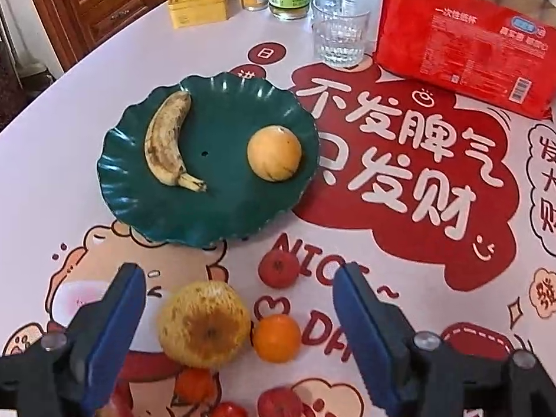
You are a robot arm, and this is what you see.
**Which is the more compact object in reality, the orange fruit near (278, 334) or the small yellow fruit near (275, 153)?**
The orange fruit.

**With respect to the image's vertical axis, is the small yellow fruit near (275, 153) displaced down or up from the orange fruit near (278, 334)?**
Up.

